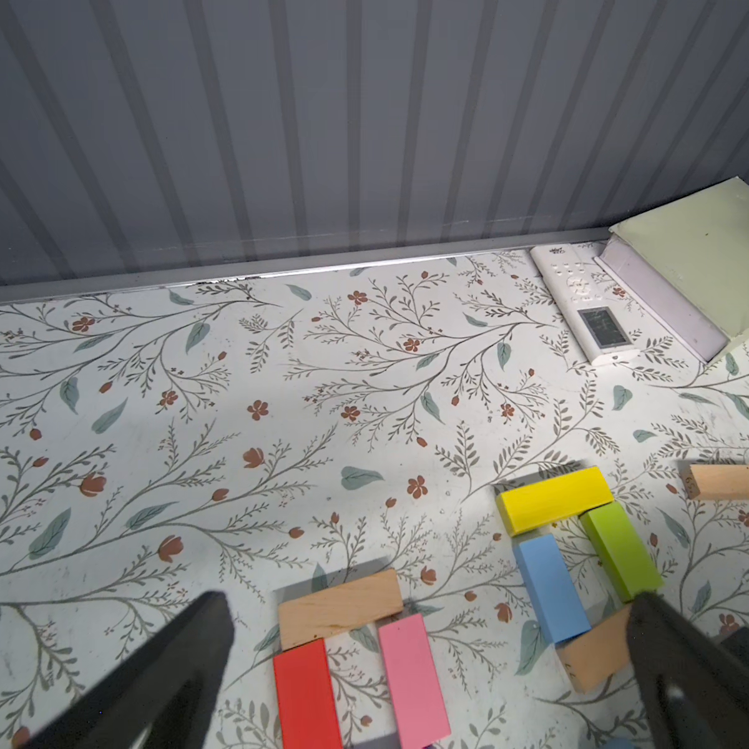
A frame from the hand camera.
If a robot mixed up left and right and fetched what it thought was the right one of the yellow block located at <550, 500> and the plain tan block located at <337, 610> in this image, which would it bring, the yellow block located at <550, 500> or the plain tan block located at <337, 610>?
the plain tan block
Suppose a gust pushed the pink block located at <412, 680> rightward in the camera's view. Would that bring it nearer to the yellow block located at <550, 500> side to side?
yes
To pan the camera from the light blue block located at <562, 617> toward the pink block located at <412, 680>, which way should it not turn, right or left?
right
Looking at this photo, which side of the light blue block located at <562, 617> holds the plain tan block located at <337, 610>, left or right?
left
